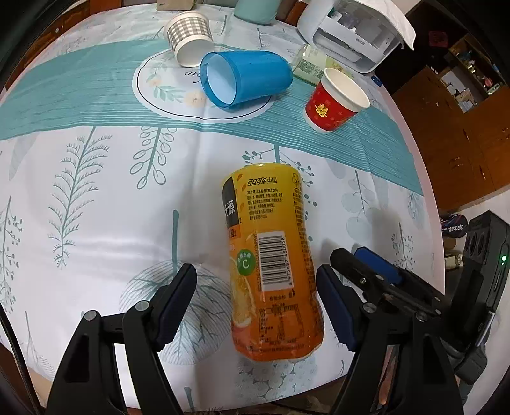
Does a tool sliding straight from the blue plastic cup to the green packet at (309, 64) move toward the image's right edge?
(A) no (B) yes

(B) yes

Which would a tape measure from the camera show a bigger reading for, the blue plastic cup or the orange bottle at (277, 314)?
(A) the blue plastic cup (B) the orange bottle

(A) the blue plastic cup

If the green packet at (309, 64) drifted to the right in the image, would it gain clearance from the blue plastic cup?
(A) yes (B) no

(A) yes

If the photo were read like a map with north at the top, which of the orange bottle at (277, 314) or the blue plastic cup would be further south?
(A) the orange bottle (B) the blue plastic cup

(A) the orange bottle

